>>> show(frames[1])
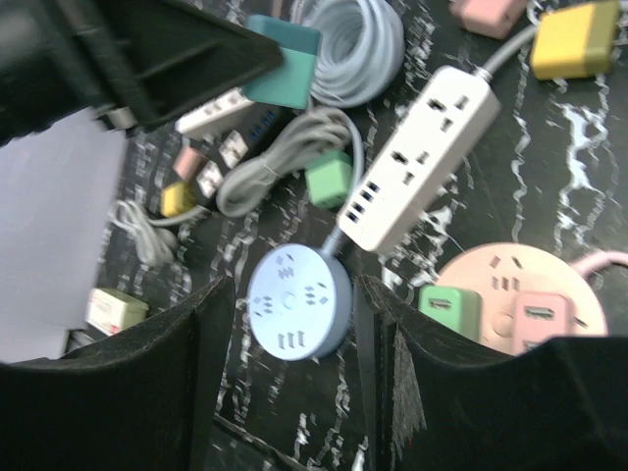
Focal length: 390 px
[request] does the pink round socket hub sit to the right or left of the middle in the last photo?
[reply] right
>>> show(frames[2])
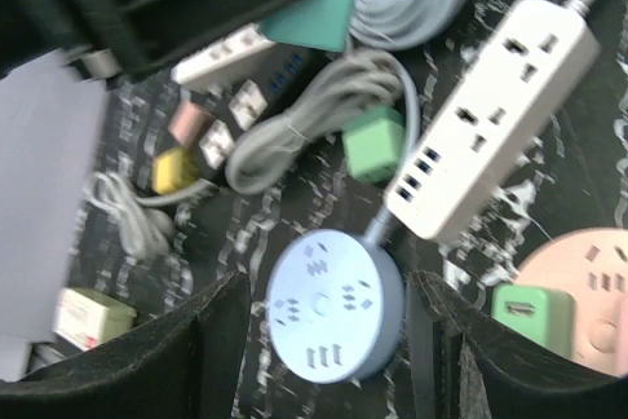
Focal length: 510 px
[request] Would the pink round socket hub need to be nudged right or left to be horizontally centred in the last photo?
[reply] left
